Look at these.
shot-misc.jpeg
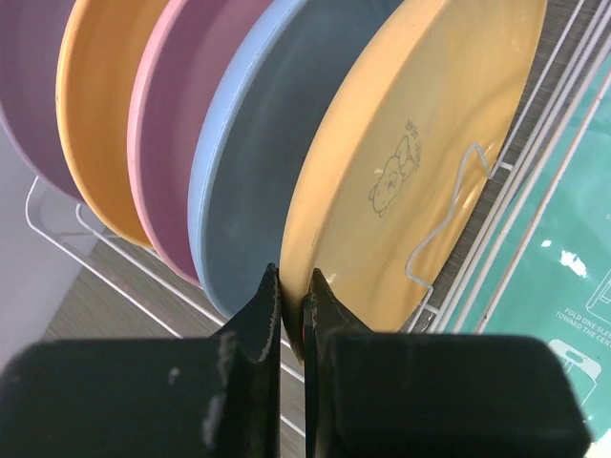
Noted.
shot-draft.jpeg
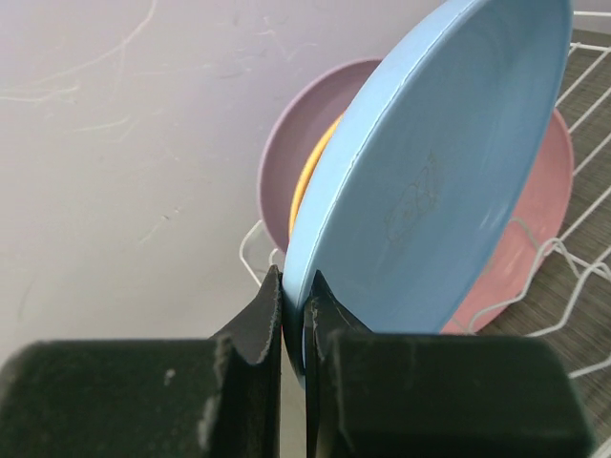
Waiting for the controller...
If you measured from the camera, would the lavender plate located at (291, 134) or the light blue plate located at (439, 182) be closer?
The light blue plate.
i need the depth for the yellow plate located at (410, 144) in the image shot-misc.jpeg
15.0 cm.
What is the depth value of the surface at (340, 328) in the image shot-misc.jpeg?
8.7 cm.
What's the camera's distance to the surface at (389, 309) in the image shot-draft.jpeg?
20.4 cm.
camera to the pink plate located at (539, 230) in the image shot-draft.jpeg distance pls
28.0 cm.
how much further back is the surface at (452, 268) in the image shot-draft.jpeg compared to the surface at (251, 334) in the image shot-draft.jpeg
15.0 cm.
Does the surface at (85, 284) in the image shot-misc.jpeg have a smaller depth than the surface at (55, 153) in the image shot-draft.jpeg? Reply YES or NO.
NO.
